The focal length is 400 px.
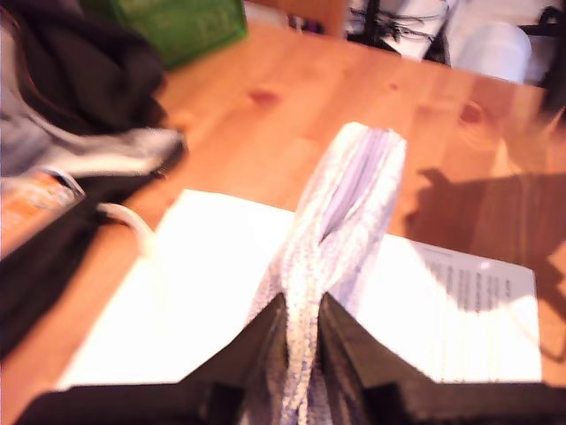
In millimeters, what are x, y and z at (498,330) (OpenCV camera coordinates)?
(149, 80, 286)

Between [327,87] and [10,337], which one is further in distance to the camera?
[327,87]

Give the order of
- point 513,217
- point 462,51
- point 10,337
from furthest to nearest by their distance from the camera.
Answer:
1. point 462,51
2. point 513,217
3. point 10,337

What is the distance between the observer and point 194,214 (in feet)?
1.158

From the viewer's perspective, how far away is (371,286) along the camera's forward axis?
12.11 inches

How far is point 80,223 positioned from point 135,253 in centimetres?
5.0

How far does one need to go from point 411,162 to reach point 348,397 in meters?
0.340

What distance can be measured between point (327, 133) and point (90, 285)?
26.6cm

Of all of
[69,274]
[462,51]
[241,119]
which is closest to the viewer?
[69,274]

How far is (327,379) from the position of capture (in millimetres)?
110

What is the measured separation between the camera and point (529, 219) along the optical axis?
35.0cm

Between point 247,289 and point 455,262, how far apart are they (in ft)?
0.548

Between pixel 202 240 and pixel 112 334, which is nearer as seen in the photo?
pixel 112 334

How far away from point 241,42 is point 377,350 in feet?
1.739

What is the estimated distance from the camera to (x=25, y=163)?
354 mm

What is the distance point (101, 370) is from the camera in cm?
26.8

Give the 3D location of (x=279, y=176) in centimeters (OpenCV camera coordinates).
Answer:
(-0.9, -3.9, 38.3)

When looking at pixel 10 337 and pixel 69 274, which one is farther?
pixel 69 274

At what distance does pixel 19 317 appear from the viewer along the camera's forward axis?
0.923ft

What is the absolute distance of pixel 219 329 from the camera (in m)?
0.285

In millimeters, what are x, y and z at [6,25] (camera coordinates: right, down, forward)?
(-245, -167, 345)

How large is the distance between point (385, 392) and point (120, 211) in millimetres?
318

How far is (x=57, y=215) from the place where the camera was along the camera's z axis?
13.41 inches
